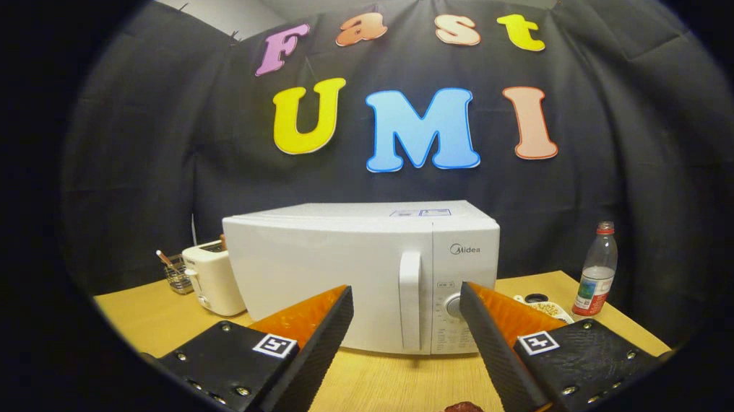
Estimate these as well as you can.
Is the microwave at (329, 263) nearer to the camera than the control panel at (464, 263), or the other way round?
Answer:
the control panel
